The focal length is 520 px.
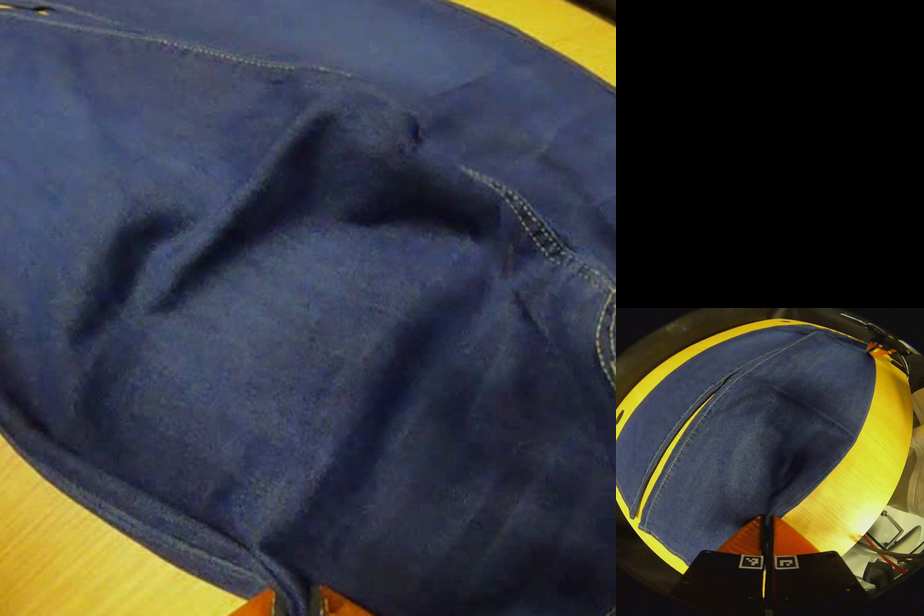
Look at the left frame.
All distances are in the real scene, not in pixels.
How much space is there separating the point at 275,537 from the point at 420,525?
0.148ft

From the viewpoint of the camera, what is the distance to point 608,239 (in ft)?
0.621

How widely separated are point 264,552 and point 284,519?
1.3 centimetres

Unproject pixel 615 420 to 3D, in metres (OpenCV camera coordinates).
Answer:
(0.112, 0.041, 0.154)

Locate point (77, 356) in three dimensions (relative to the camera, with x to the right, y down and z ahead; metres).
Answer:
(-0.080, 0.017, 0.161)

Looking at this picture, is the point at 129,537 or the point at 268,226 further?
the point at 268,226

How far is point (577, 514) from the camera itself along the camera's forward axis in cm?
13.9

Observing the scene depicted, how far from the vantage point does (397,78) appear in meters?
0.226

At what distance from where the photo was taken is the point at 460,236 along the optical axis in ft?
0.610

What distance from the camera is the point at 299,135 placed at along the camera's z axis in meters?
0.186

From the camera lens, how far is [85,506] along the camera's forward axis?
14.0cm

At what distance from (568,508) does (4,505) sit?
7.74 inches

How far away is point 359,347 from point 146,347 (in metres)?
0.071

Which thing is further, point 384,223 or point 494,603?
point 384,223

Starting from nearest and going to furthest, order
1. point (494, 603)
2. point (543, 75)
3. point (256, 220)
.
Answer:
point (494, 603) < point (256, 220) < point (543, 75)

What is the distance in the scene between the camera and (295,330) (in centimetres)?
16.7

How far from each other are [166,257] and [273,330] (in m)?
0.050

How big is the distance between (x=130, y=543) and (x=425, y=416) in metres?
0.108

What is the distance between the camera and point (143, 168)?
0.638 ft

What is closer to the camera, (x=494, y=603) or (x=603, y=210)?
(x=494, y=603)

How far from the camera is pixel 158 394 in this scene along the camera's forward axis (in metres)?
0.157

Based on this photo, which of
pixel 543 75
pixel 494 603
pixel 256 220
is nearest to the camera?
pixel 494 603

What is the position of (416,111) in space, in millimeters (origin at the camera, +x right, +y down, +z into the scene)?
(49, -104, 214)
